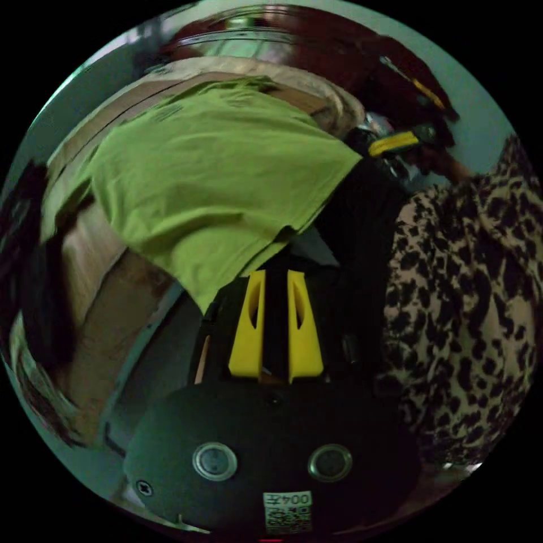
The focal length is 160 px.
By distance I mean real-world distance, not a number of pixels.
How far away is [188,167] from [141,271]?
322 mm

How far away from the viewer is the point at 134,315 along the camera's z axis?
436 millimetres

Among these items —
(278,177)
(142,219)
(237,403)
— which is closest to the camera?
(237,403)

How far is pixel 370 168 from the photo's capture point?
351mm

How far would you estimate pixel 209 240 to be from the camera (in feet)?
1.062

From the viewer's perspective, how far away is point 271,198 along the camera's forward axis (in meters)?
0.367

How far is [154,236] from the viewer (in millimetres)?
298

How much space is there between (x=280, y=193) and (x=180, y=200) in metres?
0.248

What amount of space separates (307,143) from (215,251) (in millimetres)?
446

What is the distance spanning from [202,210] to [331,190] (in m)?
0.326

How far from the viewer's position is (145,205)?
0.300 m

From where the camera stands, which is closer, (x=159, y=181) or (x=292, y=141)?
(x=159, y=181)

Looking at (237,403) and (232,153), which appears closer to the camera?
(237,403)

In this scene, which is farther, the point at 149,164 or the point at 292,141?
the point at 292,141

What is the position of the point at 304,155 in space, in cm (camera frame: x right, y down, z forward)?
(9.4, -35.8, 38.9)

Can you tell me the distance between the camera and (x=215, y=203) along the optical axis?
34.0 cm

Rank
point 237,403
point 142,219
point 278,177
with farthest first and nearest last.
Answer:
point 278,177, point 142,219, point 237,403

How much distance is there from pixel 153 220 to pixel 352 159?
0.570 m

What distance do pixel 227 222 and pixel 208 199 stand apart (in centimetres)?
8.0

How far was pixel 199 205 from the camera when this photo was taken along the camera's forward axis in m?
0.334

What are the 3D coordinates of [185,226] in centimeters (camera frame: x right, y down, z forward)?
(-19.7, -11.4, 32.1)

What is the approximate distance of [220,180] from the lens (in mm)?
350

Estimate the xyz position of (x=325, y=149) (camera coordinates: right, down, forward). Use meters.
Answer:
(0.164, -0.399, 0.390)
